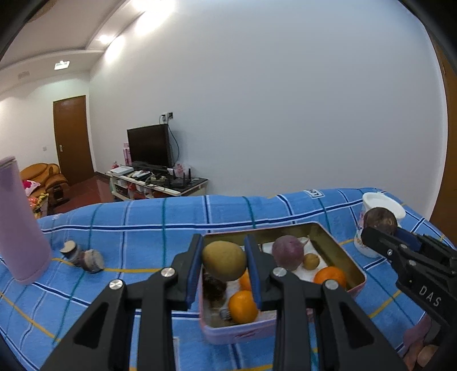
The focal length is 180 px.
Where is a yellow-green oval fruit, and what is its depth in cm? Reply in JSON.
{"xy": [224, 260], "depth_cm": 9.8}
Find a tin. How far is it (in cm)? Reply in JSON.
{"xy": [347, 258], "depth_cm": 18.7}
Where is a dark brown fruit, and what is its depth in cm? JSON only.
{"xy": [214, 285], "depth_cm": 18.5}
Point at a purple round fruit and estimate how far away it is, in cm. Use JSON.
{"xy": [287, 252], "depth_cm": 21.7}
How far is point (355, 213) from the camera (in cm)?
31.2
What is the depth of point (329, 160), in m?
1.012
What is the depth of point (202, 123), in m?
1.447
